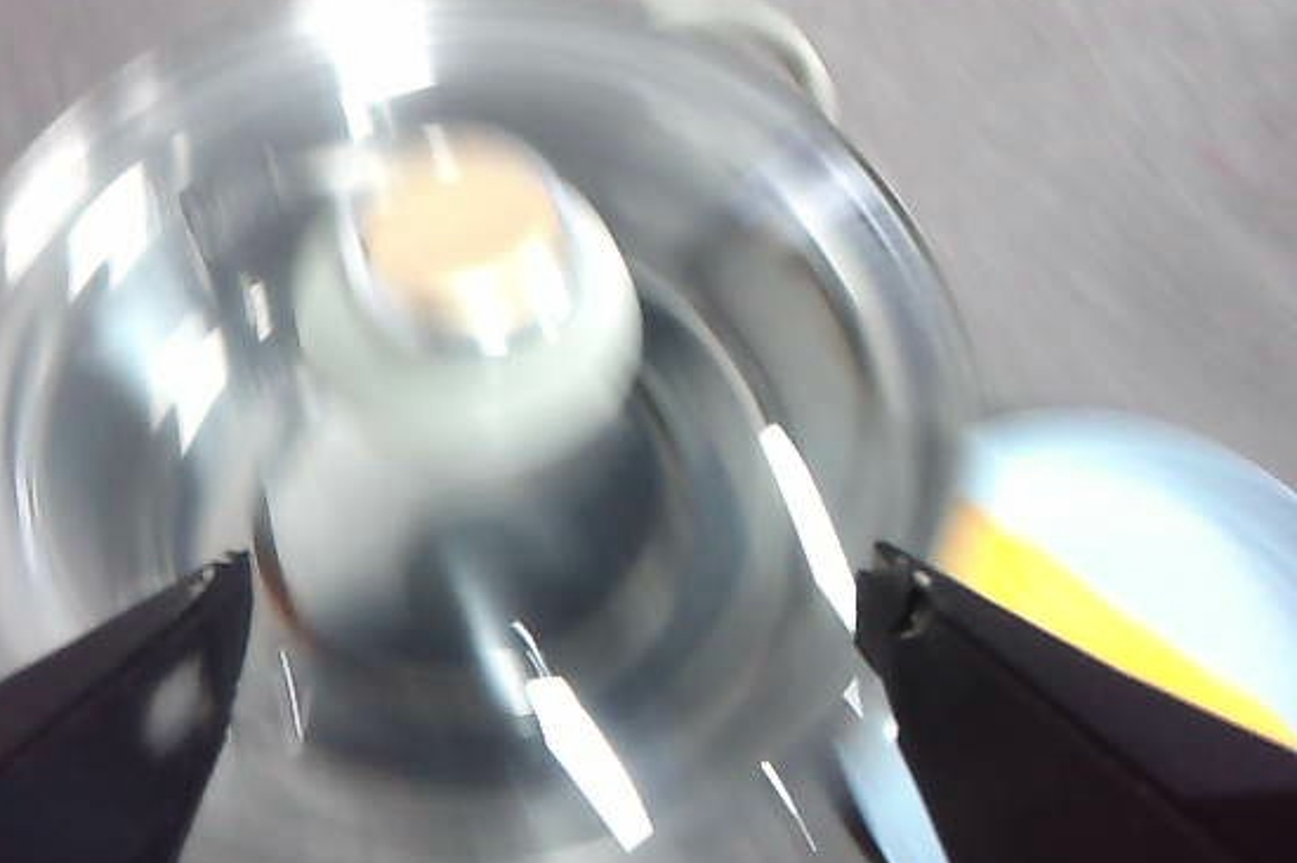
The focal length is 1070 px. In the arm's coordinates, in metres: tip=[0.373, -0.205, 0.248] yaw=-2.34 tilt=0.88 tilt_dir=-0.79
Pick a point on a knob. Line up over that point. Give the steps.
Knob: pixel (458, 305)
Going straight down, the gripper lands at: (552, 770)
Error right in the picture: about -0.017 m
Error up in the picture: about 0.063 m
Picture right, in the arm's axes = (cos(yaw), sin(yaw)) = (cos(-2.34), sin(-2.34)) = (-0.696, -0.718)
Picture up, in the arm's axes = (-sin(yaw), cos(yaw)) = (0.718, -0.696)
Move = error right * picture right + error up * picture up = -0.017 * (-0.696, -0.718) + 0.063 * (0.718, -0.696) = (0.057, -0.032) m
New position = tip + move = (0.373, -0.205) + (0.057, -0.032) = (0.430, -0.237) m
Distance to move = sqrt(0.057^2 + (-0.032)^2) = 0.065 m
Lined up to begin with (within 0.02 m)? 0.065 >= 0.02, so no
